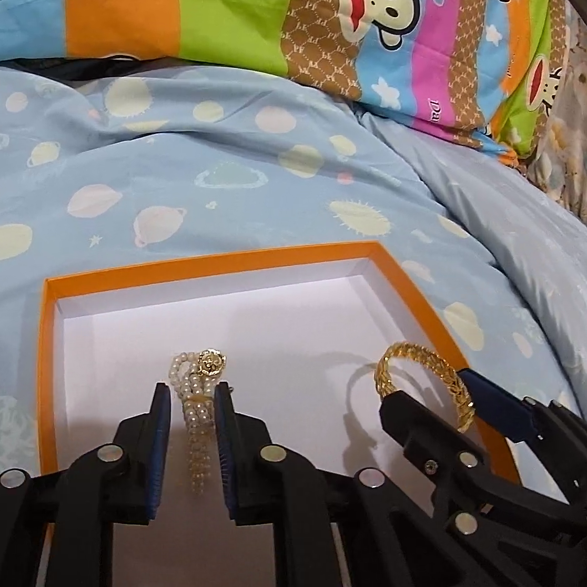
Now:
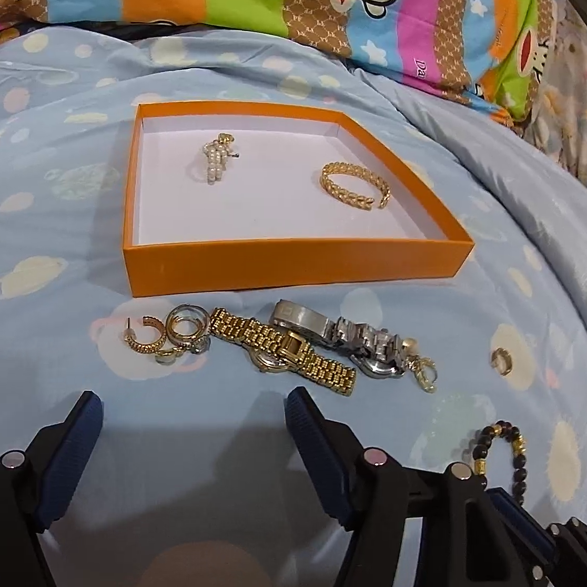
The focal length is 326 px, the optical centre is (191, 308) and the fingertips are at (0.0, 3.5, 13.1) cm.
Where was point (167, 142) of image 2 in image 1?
[107, 327]
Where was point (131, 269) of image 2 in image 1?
out of view
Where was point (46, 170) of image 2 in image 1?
out of view
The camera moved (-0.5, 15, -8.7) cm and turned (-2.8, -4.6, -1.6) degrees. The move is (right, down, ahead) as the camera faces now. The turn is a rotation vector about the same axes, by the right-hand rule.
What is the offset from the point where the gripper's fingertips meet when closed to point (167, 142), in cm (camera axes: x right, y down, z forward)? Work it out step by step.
Match in image 1: (107, 327)
Lens distortion: too large to triangulate
Depth ≈ 25.7 cm
Right of the camera ≈ -2.1 cm
Down from the camera ≈ -14.4 cm
From the fingertips = (right, down, depth) - fingertips = (-2.1, -14.4, 25.7) - (0.0, 3.5, 13.1) = (-2.1, -17.9, 12.6) cm
Is that point where the fingertips would close? no
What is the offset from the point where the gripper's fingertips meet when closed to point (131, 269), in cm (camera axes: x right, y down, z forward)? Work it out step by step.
Match in image 1: out of view, so can't triangulate
Depth ≈ 13.9 cm
Right of the camera = (x - centre x) · depth / focal length = (131 - 191) · 13.9 / 326 = -2.6 cm
Down from the camera = (y - centre y) · depth / focal length = (269 - 308) · 13.9 / 326 = -1.7 cm
From the fingertips = (right, down, depth) - fingertips = (-2.6, -1.7, 13.9) - (0.0, 3.5, 13.1) = (-2.6, -5.2, 0.8) cm
Is that point where the fingertips would close? no
